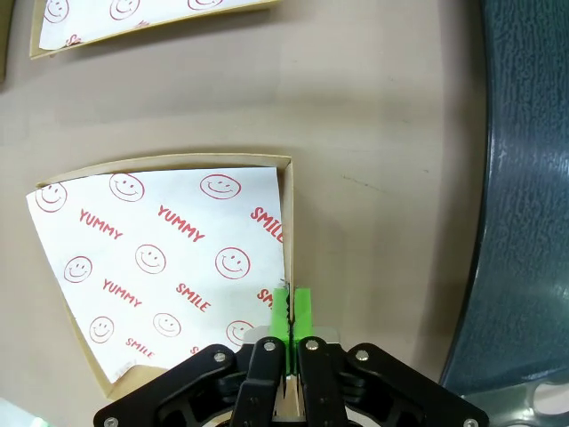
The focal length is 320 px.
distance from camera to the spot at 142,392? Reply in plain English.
The camera is 7.6 centimetres from the spot at 142,392.

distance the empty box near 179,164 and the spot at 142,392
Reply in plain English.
About 10.6 centimetres.

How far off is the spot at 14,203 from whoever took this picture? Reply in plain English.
It's 16.6 centimetres away.

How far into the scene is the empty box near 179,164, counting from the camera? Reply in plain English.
The depth is 14.8 centimetres.

